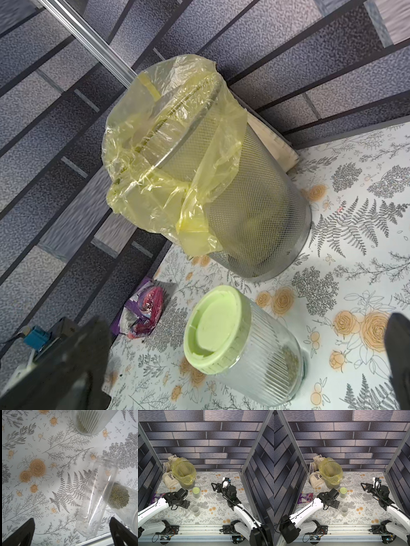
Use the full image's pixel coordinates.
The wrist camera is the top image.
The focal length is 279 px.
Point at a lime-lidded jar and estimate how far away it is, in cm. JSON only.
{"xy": [245, 347], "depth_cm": 27.6}
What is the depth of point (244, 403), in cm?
37.1
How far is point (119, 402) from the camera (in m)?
0.535
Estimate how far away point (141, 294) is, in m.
0.649
